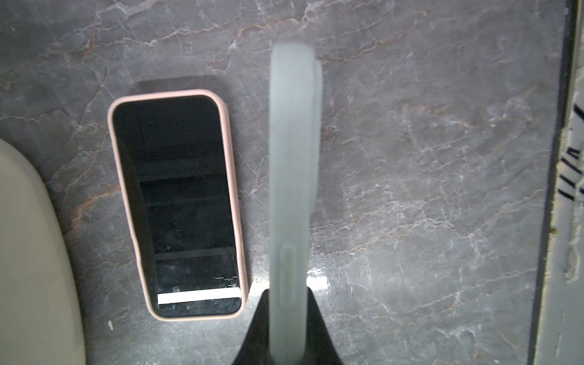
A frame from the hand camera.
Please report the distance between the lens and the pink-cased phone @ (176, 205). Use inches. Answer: roughly 5.6in
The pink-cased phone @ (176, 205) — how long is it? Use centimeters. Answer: roughly 15.1cm
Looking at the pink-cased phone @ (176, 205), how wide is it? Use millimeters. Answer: roughly 78mm
